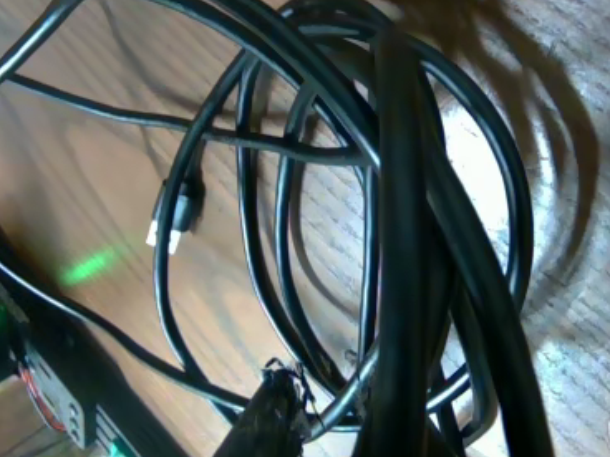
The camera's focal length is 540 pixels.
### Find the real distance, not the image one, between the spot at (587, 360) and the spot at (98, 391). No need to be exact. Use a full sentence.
A straight line from the spot at (587, 360) to the spot at (98, 391) would be 31 cm long.

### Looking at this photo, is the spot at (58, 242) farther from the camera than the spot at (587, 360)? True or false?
true

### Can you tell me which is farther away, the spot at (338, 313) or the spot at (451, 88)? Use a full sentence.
As for the spot at (338, 313) and the spot at (451, 88), the farther away is the spot at (338, 313).

